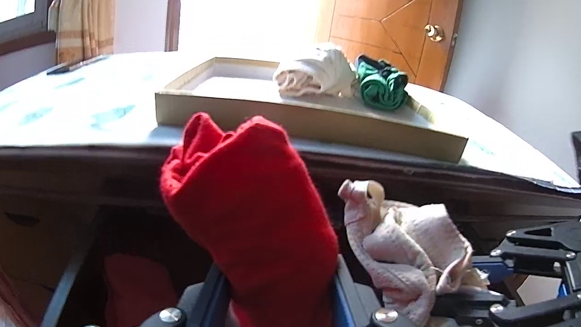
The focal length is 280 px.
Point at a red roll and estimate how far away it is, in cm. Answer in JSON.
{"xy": [251, 244], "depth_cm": 9.6}
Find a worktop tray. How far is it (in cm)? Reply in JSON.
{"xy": [311, 118], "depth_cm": 22.8}
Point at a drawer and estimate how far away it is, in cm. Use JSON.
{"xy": [70, 290], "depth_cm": 15.9}
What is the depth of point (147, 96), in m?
0.297
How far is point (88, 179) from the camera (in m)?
0.197
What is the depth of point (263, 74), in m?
0.448
